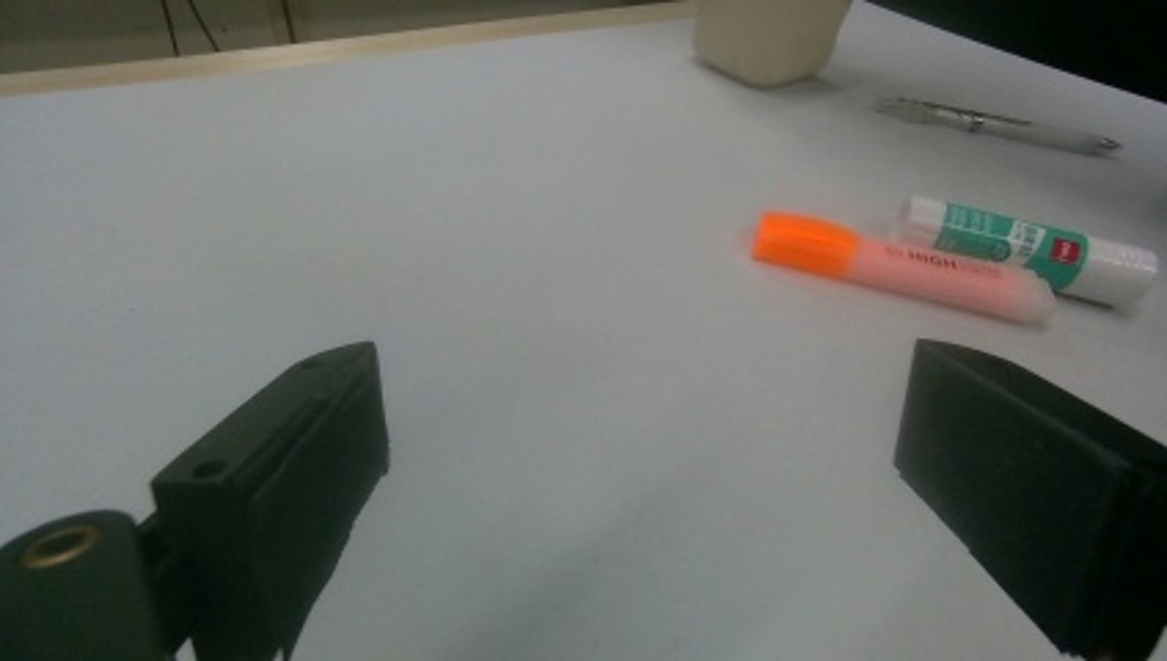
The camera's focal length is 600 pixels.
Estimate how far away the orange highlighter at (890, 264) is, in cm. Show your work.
Actual span ≈ 12.0 cm
Edges: (756, 232), (1054, 303)
Apparent span = √((1054 − 756)² + (303 − 232)²) = 306 px
Distance = focal length × actual span / apparent span = 600 × 12.0 / 306 = 23.5 cm
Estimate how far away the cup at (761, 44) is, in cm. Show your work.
Actual span ≈ 9.2 cm
Edges: (694, 44), (832, 44)
Apparent span = 832 − 694 = 138 px
Distance = focal length × actual span / apparent span = 600 × 9.2 / 138 = 40.0 cm
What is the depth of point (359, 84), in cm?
35.3
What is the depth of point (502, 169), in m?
0.298
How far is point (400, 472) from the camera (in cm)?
17.0
